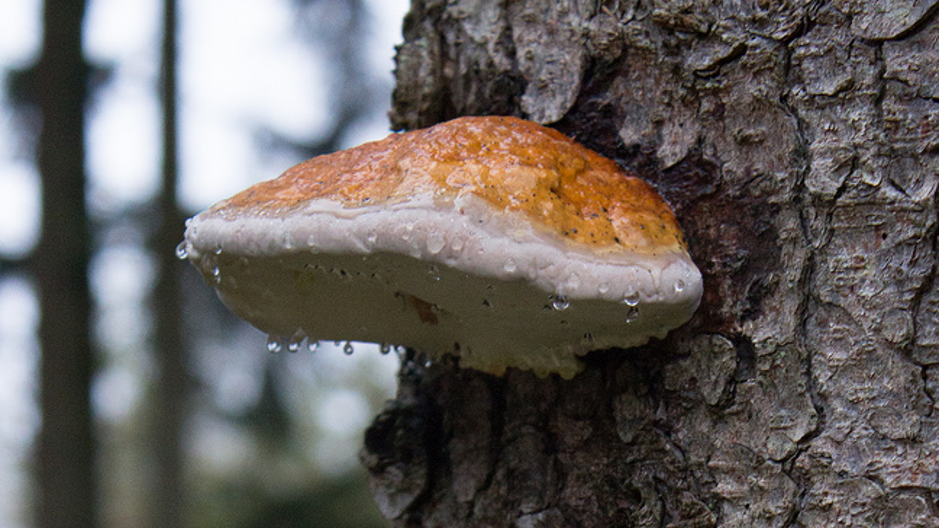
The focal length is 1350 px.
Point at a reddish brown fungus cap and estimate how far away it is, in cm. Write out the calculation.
Position in the image: (455, 248)
Opposite edges: (189, 238), (696, 267)
Span in pixels = √((696 − 189)² + (267 − 238)²) = 508 px
True span ≈ 13.0 cm
Distance from the camera = focal length × true span ÷ span in pixels = 1350 × 13.0 ÷ 508 = 34.5 cm
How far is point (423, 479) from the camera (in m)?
0.441
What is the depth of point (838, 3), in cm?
37.2
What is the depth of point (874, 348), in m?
0.362
